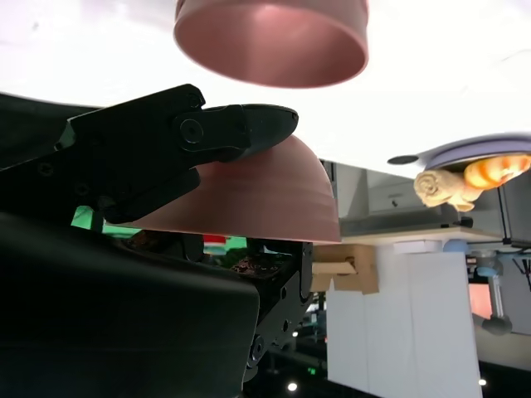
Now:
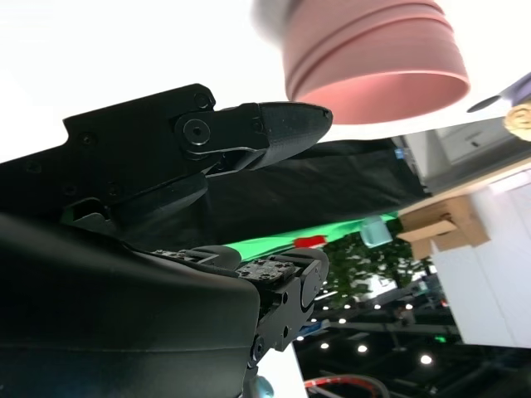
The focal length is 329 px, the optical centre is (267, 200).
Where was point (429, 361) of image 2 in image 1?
[294, 388]
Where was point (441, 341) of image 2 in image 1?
[312, 373]
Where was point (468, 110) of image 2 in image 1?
[389, 160]
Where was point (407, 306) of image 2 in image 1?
[294, 333]
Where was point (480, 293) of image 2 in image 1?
[356, 337]
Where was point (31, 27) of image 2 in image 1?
out of view
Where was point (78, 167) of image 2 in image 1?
on the gripper
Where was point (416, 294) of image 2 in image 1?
[304, 324]
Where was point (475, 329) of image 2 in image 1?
[341, 369]
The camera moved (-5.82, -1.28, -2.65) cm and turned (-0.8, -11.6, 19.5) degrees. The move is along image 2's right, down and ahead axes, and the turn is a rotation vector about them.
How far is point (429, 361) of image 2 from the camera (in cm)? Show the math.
Match in image 1: (294, 388)
Lens distortion: small
Without the rotation = (294, 388) rotated by (0.8, 11.6, -19.5) degrees = (426, 360)
Disparity in x = 426 − 429 = -3 px, too small to triangulate
Estimated depth ≈ 430.3 cm
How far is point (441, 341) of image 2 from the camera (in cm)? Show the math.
Match in image 1: (312, 373)
Lens distortion: small
Without the rotation = (312, 373) rotated by (0.8, 11.6, -19.5) degrees = (440, 341)
Disparity in x = 440 − 441 = -1 px, too small to triangulate
Estimated depth ≈ 457.0 cm
